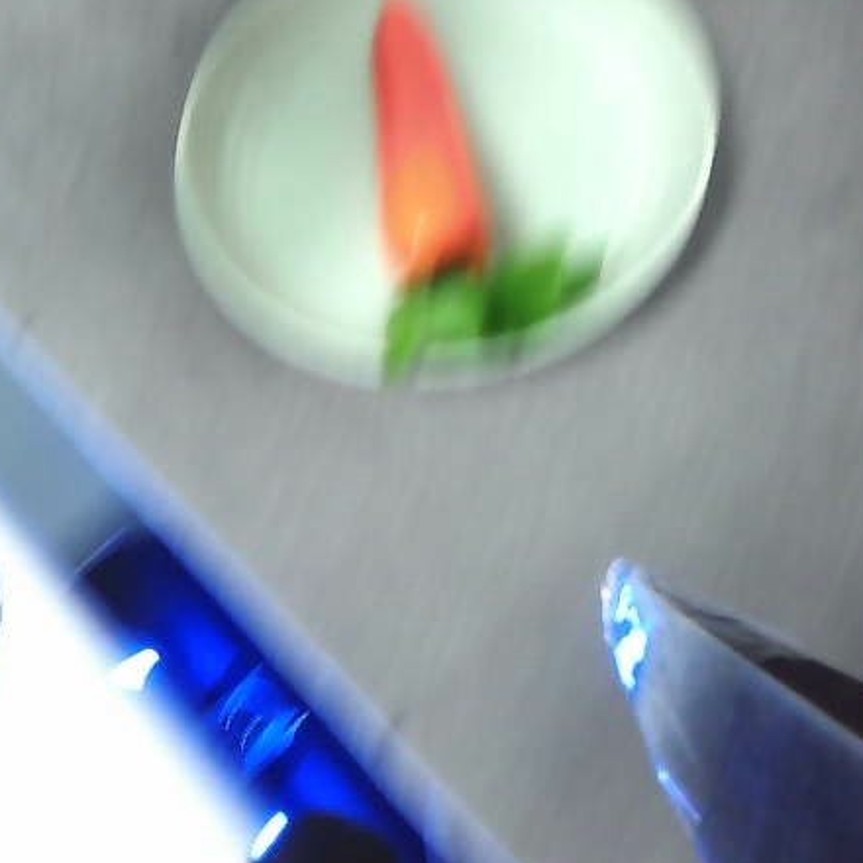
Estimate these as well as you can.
Along the line the hand is pointing, how far ahead of the fingertips does the plate at pixel (x=610, y=85) lie?
A) 14.7 cm
B) 24.6 cm
C) 8.8 cm
D) 41.2 cm
B
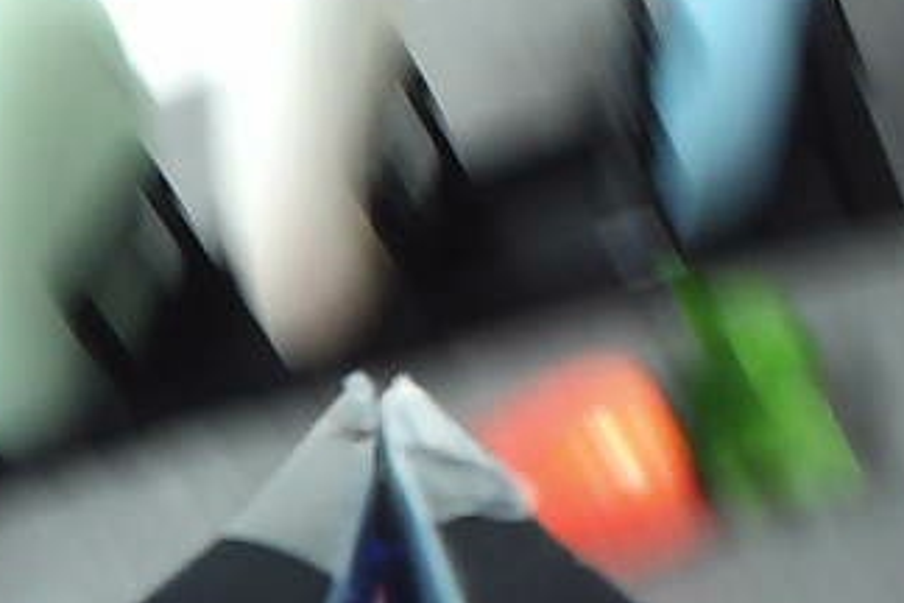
Along the line the hand is pointing, how far ahead of the fingertips does the black plate rack at pixel (x=511, y=210) lie?
A) 25.5 cm
B) 37.8 cm
C) 17.2 cm
B
